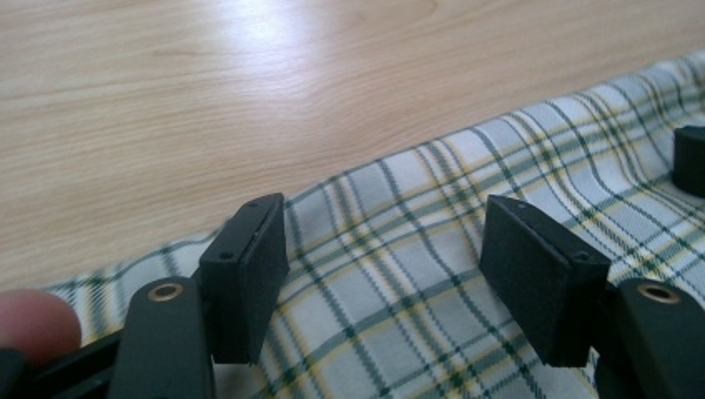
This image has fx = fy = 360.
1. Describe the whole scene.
A pale checked cloth with green and yellow lines lies in loose folds on a light wood-grain surface. Two dark gripper fingers reach in from the bottom of the view, one on each side. A rounded pinkish-red object shows at the left edge, and part of a black object shows at the right edge.
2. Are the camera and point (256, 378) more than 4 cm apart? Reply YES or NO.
YES.
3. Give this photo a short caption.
Plaid cloth beneath gripper fingers
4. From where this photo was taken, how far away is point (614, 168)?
Point (614, 168) sits 13.4 cm from the camera.
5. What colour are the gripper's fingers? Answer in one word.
Black
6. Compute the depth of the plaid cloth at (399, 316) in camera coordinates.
The distance from the camera to the plaid cloth at (399, 316) comes out to 9.8 cm.
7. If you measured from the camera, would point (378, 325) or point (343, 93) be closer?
Of the two, point (378, 325) and point (343, 93), the one nearest the camera is point (378, 325).
